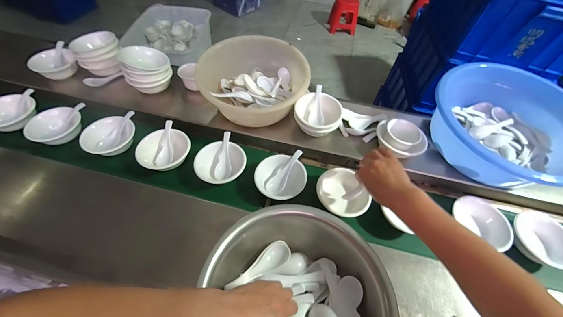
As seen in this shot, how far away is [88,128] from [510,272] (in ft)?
2.589

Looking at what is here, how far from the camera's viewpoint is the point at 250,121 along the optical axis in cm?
56.9

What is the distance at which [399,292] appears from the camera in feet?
1.310

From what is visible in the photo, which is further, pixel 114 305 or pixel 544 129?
pixel 544 129

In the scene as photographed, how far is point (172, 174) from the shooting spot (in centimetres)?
55.9

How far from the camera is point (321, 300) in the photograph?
0.371 metres

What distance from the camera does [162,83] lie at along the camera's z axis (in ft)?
2.120

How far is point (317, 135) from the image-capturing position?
576 mm

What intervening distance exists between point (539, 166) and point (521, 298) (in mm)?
460

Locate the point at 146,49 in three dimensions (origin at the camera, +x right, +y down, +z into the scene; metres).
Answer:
(-0.354, -0.287, 0.624)

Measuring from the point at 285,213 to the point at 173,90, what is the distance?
518 mm

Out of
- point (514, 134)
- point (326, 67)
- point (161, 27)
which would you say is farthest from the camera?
point (326, 67)

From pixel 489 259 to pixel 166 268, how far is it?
1.613ft

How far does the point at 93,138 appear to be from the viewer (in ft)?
1.840

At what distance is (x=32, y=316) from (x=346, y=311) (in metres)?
0.349

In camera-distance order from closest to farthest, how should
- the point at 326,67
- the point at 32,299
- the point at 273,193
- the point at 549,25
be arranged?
the point at 32,299 < the point at 273,193 < the point at 549,25 < the point at 326,67

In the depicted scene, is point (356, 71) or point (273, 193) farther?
point (356, 71)

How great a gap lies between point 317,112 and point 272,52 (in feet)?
0.683

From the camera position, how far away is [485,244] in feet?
0.878

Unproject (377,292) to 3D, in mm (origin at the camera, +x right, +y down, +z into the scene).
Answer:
(133, 184, 328)

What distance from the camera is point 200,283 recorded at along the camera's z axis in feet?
0.971

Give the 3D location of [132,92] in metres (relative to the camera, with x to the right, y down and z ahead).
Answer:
(-0.410, -0.183, 0.655)

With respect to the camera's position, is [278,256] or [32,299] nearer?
[32,299]
